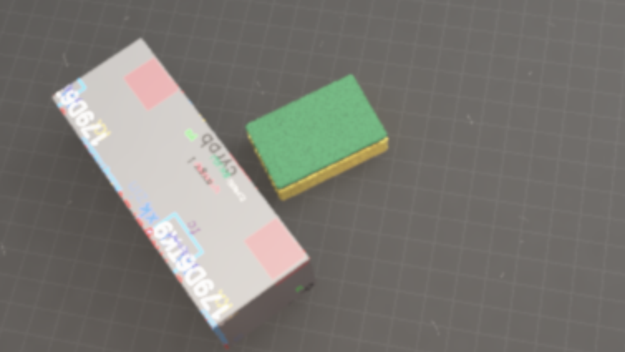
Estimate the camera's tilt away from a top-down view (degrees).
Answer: 23
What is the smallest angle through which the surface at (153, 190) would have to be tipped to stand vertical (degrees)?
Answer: 90
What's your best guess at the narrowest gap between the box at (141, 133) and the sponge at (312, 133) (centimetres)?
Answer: 1.9
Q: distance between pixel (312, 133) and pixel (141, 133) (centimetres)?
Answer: 14.3
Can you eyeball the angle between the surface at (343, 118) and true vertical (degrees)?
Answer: 90
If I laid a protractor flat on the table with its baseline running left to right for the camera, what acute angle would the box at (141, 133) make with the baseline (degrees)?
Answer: 54
